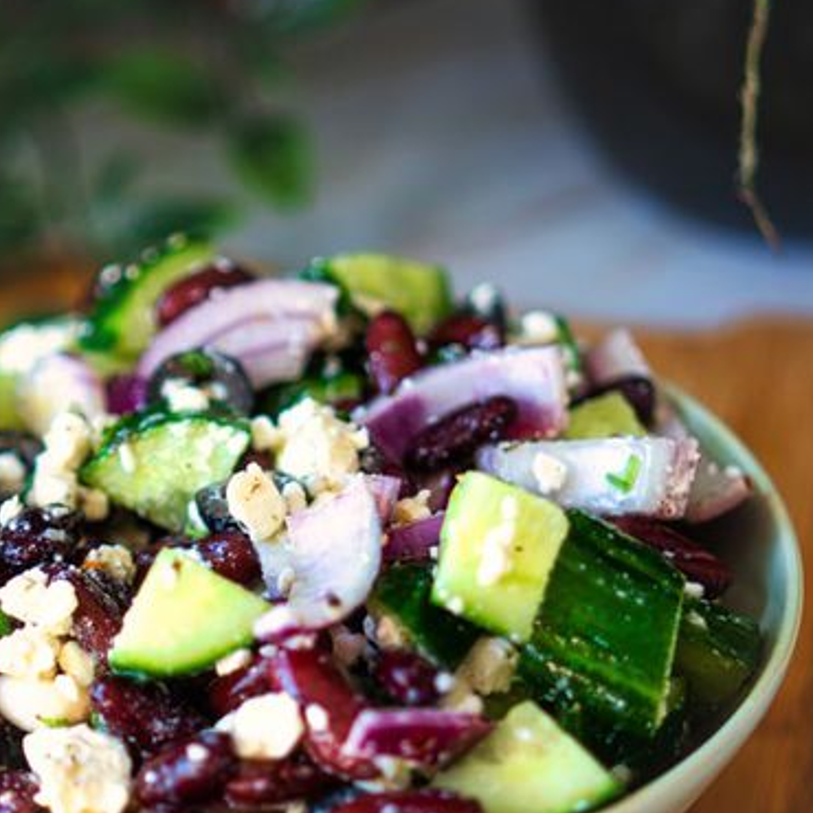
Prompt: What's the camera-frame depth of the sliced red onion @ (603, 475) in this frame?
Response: 57.8 cm

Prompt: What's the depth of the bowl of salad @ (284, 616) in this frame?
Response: 54.8 cm

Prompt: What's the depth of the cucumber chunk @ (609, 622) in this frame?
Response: 55.4 cm

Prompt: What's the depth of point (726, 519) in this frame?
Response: 61.5 cm

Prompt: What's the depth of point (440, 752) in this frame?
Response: 53.8 cm

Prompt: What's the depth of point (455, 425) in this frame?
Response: 58.5 cm

